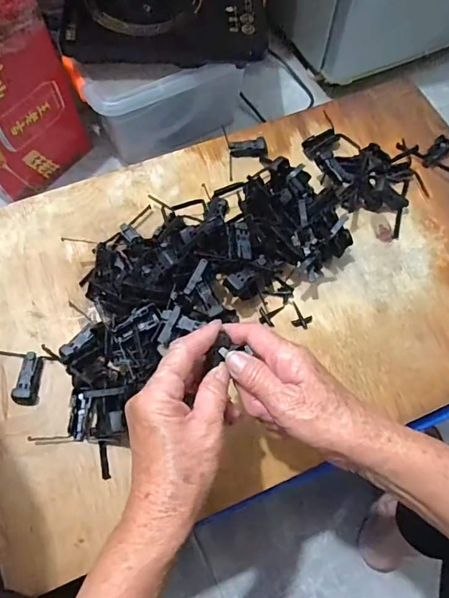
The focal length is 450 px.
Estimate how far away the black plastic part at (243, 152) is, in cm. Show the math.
Endpoints: (223, 126), (231, 181)
Real size ≈ 7.0 cm
Size in pixels = √((231 − 223)² + (181 − 126)²) = 56 px
Distance = focal length × real size ÷ size in pixels = 450 × 7.0 ÷ 56 = 56.2 cm
